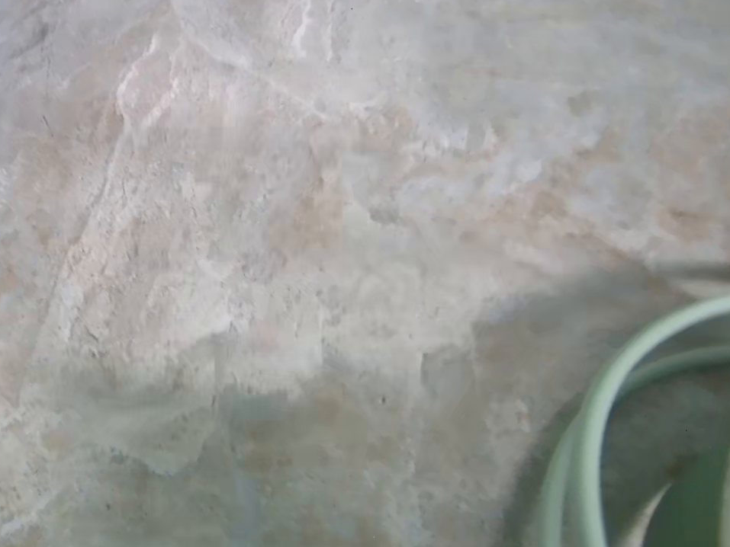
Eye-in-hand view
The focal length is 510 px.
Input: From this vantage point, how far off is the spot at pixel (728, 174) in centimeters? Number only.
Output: 26.5
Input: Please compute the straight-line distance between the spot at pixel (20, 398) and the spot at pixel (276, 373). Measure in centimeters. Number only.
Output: 9.4
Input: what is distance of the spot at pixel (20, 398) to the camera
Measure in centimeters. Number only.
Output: 15.9
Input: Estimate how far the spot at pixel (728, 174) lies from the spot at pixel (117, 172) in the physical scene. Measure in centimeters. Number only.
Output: 25.9
